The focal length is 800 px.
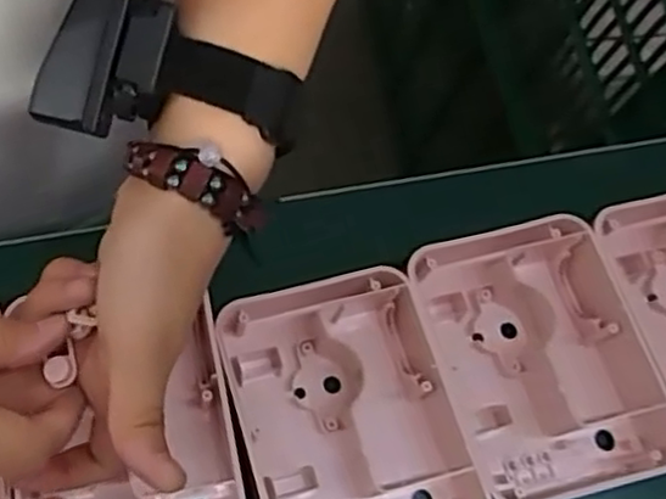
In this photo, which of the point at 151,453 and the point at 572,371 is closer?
the point at 151,453

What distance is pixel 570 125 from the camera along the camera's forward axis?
80.2cm

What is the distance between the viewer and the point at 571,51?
78.6 centimetres

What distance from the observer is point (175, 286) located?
0.270 meters

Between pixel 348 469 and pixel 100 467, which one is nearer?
pixel 100 467

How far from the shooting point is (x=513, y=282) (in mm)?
437

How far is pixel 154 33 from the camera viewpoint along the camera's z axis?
0.268 m

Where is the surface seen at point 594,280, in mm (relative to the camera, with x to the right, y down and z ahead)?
(128, 15, 427)

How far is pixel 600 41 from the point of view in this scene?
2.444 feet

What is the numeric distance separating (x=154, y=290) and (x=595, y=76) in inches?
23.54

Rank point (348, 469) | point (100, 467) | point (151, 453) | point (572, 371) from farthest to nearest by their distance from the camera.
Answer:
point (572, 371) → point (348, 469) → point (100, 467) → point (151, 453)

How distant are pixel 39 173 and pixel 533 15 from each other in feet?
1.976

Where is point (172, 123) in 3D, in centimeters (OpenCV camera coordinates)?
(-5.8, -4.5, 28.1)

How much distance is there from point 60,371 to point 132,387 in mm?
46

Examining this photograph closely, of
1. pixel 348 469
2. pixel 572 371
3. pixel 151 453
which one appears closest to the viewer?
pixel 151 453

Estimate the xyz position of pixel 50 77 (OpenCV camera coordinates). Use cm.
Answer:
(-10.0, -6.1, 26.9)

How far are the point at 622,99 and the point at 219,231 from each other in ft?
1.785

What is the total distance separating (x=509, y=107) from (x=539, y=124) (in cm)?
5.0

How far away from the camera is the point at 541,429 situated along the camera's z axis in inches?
16.55

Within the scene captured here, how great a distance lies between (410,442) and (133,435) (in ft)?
0.617

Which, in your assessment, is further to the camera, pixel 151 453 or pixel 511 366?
pixel 511 366

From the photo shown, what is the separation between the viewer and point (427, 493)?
15.80 inches

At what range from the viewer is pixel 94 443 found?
296mm
